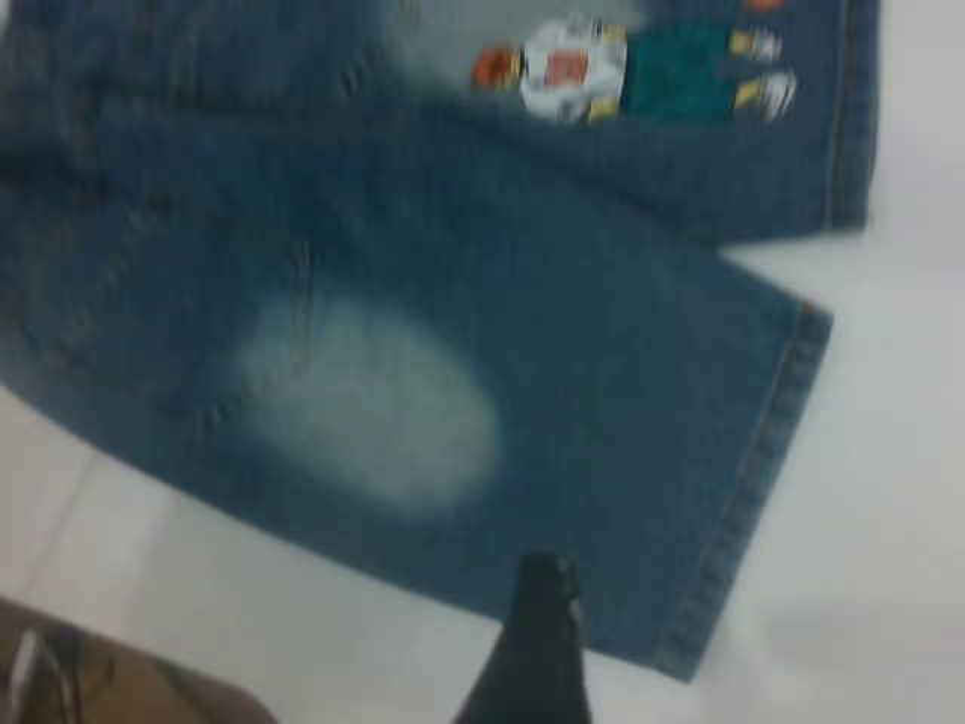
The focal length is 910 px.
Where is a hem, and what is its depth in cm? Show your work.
Pixel: (682, 647)
Opposite edges: (669, 674), (824, 312)
Size in pixels = √((824 - 669)² + (674 - 312)²) = 394 px
Physical size ≈ 18.4 cm
Depth = focal length · physical size / size in pixels = 910 · 18.4 / 394 = 42.5 cm
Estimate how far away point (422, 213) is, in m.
0.500
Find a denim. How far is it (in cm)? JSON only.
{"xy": [419, 325], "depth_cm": 48.4}
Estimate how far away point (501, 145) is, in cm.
50.4
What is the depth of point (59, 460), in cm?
52.1
